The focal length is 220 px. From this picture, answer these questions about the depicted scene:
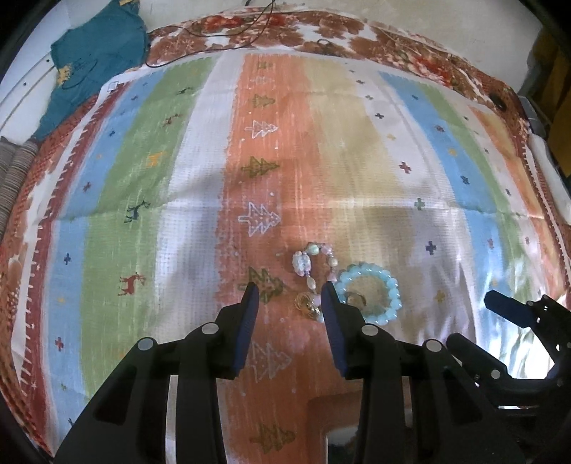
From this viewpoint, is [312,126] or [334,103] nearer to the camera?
[312,126]

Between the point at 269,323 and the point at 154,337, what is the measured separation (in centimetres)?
11.2

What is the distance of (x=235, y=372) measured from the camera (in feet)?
0.212

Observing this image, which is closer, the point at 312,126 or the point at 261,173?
the point at 261,173

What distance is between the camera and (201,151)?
0.244 meters

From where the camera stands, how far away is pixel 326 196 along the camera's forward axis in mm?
233

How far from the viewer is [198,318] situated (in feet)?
0.569

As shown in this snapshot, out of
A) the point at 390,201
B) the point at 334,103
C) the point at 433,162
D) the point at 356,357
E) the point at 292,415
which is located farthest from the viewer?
the point at 334,103

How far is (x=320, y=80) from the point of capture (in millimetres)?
329

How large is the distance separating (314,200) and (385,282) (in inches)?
4.45

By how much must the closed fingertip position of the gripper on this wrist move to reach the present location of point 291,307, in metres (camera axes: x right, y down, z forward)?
(0.002, 0.030, 0.058)

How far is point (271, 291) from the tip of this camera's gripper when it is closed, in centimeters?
6.6

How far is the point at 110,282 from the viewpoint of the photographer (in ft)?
0.572

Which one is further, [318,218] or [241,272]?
[318,218]

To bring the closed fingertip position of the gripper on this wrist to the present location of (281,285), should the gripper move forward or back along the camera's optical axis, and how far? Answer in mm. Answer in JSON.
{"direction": "forward", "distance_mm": 65}

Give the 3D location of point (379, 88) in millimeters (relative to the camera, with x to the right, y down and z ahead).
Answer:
(186, -302, 347)

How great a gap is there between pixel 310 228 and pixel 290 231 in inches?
0.79

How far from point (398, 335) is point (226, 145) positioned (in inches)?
11.42

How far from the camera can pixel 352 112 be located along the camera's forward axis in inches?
11.65

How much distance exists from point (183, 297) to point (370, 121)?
1.127 ft

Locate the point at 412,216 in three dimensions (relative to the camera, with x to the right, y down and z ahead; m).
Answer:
(0.145, -0.023, 0.230)

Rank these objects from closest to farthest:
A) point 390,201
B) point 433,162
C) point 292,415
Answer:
point 292,415, point 390,201, point 433,162

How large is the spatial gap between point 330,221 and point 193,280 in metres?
0.147

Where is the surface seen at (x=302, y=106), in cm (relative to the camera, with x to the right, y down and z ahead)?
(2.0, -19.6, 29.2)

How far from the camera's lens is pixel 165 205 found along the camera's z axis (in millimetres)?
211

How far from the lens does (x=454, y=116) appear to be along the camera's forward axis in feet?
1.188

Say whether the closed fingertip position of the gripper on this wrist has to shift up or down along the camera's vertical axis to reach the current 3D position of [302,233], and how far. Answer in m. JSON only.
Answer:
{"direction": "up", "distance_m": 0.037}
